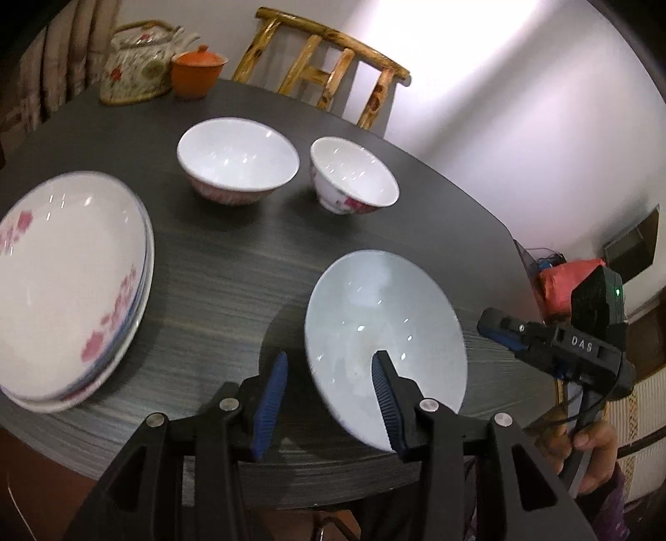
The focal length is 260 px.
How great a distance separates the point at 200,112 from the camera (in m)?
0.265

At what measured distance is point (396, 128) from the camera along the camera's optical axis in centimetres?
62.5

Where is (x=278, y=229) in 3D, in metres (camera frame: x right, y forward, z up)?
(-0.047, 0.236, 0.055)

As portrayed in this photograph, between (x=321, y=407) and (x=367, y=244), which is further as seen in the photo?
(x=367, y=244)

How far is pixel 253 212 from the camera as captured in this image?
0.755 feet

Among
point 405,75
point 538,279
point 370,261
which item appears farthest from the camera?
point 538,279

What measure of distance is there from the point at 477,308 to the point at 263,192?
340 mm

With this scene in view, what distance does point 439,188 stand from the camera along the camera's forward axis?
0.494 meters

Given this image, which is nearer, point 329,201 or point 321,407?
point 321,407

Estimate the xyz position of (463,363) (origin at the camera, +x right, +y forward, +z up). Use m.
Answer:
(0.113, 0.188, -0.064)

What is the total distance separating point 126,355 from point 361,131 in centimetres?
51.6

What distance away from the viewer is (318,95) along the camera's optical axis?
20.65 inches

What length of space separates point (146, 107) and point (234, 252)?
28.7 centimetres

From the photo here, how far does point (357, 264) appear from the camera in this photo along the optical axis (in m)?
0.189

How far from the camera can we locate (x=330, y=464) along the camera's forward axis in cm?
15.8

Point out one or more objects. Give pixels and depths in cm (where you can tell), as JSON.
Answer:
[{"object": "wooden chair", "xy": [325, 71], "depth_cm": 45.7}, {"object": "large pale bowl", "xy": [375, 333], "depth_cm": 20.6}, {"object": "flowered teapot", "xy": [142, 63]}, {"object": "dark round table", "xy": [233, 266], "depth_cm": 19.7}, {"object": "orange lidded cup", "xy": [200, 71]}]

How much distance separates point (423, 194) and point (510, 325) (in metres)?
0.331

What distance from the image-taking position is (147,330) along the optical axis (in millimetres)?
143
